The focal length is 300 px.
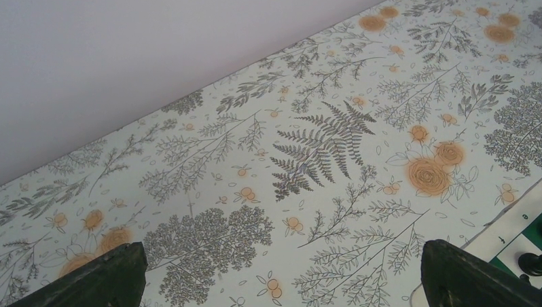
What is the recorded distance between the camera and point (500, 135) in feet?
1.078

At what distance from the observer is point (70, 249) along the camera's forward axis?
0.297m

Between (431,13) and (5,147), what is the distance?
603mm

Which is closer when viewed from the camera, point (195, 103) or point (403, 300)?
point (403, 300)

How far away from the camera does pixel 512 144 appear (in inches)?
12.66

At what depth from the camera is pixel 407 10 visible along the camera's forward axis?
1.503ft

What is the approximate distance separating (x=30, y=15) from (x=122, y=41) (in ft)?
0.258

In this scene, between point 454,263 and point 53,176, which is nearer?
point 454,263

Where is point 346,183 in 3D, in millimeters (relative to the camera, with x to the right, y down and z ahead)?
(80, 31, 313)

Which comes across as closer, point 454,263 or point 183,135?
point 454,263

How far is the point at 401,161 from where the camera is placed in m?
0.321

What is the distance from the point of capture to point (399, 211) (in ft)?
0.957

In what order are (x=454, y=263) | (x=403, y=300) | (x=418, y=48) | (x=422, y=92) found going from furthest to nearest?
(x=418, y=48)
(x=422, y=92)
(x=403, y=300)
(x=454, y=263)

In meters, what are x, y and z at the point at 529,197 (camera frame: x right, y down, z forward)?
(0.260, 0.045, 0.288)

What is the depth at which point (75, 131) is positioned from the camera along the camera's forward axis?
36.5 cm

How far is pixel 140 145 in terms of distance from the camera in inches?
14.10

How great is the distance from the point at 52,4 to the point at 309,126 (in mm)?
277

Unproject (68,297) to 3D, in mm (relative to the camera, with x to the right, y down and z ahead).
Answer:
(-44, 31, 64)

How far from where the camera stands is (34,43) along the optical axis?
0.278 metres

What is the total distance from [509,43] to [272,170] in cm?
38.6

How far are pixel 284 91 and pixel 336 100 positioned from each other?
0.068 metres

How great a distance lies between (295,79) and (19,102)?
12.33 inches

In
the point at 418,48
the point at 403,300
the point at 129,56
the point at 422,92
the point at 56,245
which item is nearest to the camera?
the point at 403,300
